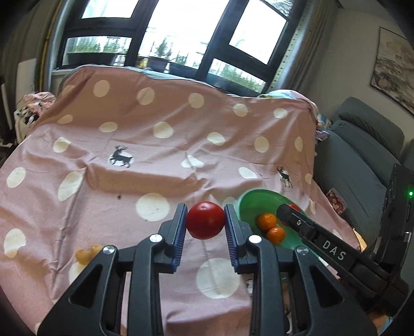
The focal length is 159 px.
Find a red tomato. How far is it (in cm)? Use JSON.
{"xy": [206, 220], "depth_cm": 10.6}
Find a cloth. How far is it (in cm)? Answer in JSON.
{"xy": [155, 155], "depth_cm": 42.4}
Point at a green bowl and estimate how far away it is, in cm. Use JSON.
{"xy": [252, 200], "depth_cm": 33.9}
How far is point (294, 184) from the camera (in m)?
0.584
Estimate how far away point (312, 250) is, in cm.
7.9
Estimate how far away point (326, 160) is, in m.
0.658
